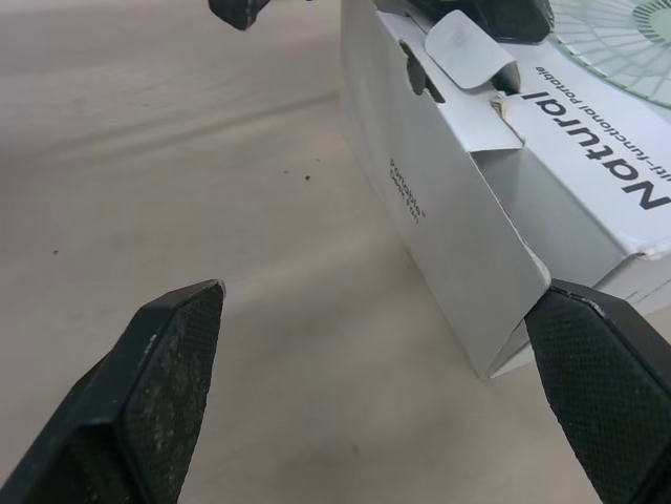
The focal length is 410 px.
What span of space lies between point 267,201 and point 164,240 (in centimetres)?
5.0

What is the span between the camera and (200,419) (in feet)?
0.275

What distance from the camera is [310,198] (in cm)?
19.8

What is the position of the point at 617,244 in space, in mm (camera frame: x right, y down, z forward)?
(63, -2, 91)

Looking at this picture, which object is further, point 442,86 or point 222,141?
point 222,141

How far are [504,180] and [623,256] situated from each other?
0.038 metres

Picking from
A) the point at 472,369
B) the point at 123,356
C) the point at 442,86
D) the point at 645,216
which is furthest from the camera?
the point at 472,369

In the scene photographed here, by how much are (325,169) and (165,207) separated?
79 mm

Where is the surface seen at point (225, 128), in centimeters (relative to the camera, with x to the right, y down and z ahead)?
(-6.0, -6.8, 22.3)

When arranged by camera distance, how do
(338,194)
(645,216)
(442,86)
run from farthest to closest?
(338,194)
(442,86)
(645,216)

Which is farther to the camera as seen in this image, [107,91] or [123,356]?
[107,91]

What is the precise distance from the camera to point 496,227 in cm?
10.3

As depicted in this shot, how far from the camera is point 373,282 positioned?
172 mm

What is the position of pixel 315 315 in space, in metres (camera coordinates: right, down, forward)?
(-0.008, 0.024, 0.160)

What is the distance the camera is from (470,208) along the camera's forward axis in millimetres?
114

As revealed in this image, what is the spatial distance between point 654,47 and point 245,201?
6.57 inches

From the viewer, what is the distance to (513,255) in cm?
9.8

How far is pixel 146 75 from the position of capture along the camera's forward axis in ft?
0.810

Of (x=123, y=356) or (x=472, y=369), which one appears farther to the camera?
(x=472, y=369)

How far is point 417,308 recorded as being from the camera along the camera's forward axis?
0.165 meters

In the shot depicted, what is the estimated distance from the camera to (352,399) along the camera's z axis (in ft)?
0.464

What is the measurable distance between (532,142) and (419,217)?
4.5 cm

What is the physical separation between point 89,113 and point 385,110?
0.555 ft
